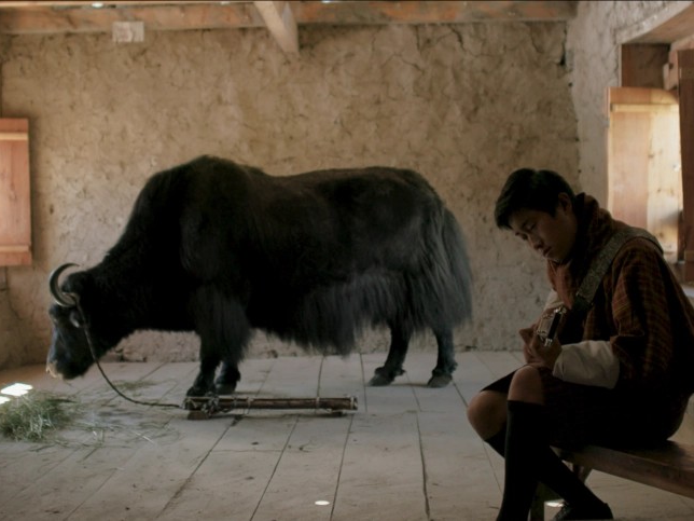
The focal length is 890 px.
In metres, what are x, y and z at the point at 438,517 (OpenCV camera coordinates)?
(0.33, 0.92, 3.20)

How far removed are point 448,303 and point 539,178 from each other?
360cm

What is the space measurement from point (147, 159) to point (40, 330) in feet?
5.39

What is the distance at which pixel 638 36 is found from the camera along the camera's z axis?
5.73 m

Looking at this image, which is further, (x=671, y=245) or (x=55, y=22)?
(x=55, y=22)

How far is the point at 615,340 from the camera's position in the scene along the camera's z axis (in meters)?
2.43

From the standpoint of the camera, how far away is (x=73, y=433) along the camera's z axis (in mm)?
4755

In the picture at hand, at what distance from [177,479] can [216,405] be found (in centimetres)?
123

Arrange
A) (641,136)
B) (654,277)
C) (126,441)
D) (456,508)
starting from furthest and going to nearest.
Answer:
1. (641,136)
2. (126,441)
3. (456,508)
4. (654,277)

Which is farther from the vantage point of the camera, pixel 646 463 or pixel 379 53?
pixel 379 53

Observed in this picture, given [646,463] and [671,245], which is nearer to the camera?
[646,463]

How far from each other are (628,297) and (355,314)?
363 cm

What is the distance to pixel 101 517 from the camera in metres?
3.29

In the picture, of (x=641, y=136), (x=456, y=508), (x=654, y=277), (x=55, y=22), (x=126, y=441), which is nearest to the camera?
(x=654, y=277)

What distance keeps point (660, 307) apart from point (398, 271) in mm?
3707

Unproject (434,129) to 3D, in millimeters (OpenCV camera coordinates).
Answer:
(717, -1065, 7300)

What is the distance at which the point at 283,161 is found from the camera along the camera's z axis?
24.0ft

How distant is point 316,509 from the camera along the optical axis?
10.9ft

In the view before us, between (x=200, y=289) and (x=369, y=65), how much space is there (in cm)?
278

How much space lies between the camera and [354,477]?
3797mm

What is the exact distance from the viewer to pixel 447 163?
731cm

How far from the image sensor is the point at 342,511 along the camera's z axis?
10.8 ft

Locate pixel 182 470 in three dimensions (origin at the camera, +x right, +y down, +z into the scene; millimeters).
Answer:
(-725, 927, 3950)
